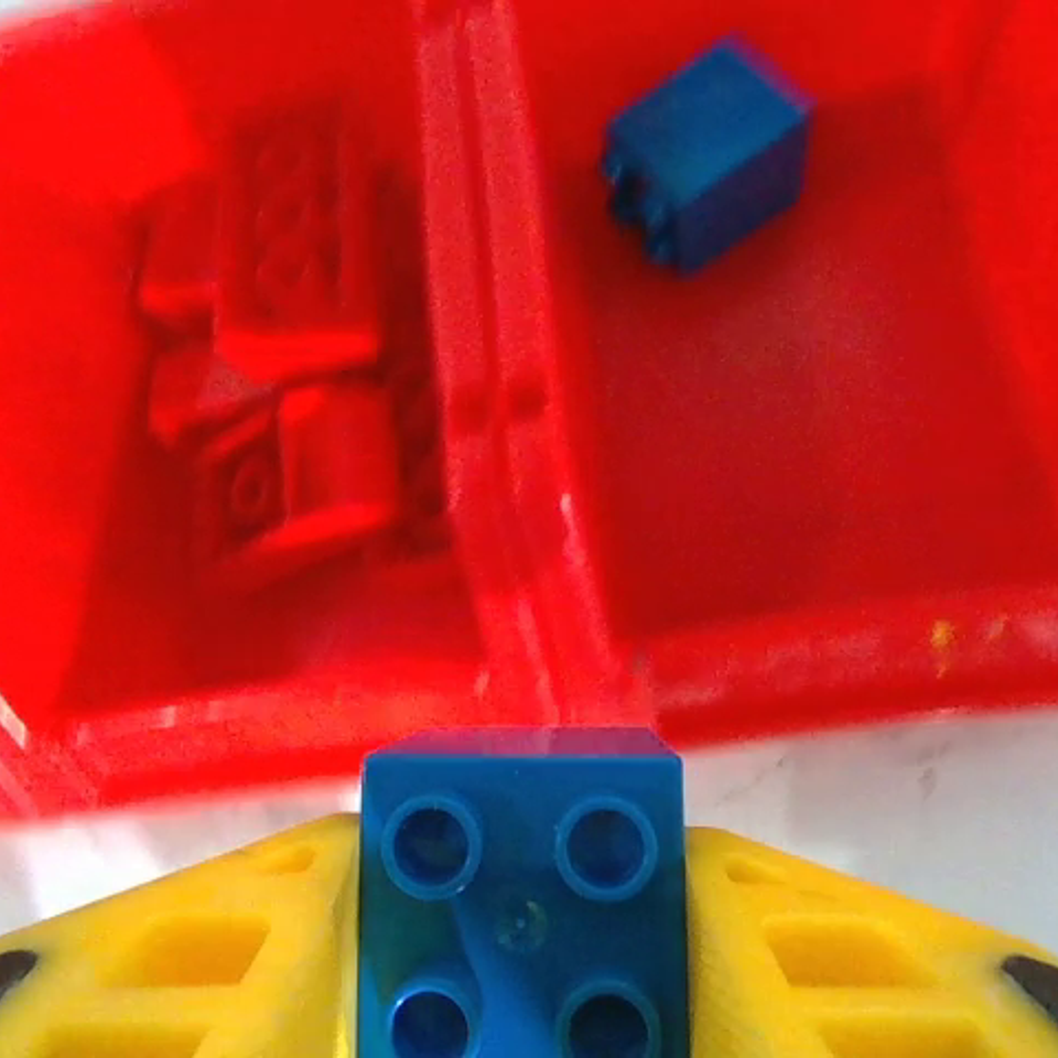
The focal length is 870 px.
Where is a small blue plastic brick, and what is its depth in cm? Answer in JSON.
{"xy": [706, 155], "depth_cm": 19.9}
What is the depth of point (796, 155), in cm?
20.7
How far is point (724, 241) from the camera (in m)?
0.220
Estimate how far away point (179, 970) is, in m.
0.072
